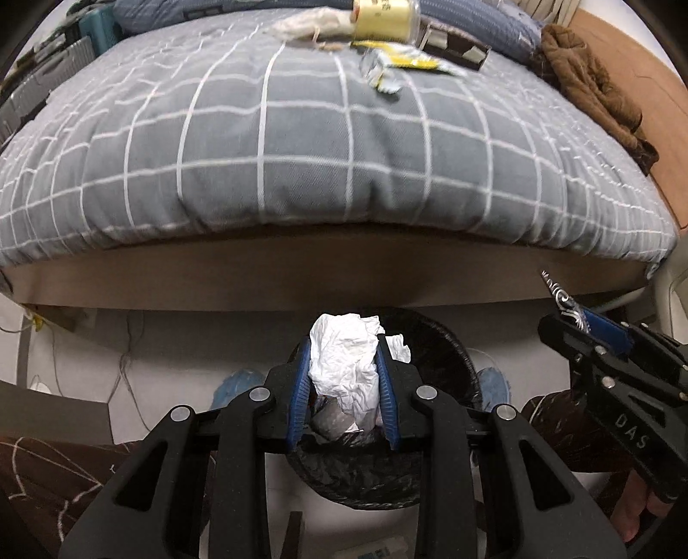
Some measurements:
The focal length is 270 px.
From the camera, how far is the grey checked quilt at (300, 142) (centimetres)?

About 12.5 centimetres.

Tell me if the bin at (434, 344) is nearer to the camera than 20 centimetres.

No.

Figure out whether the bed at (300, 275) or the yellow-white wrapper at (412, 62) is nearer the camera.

The yellow-white wrapper.

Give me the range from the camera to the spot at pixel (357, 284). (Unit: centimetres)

About 28.5 centimetres.

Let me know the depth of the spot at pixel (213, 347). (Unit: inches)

About 21.4 inches.

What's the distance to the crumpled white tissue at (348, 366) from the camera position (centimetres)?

About 10.2 centimetres.

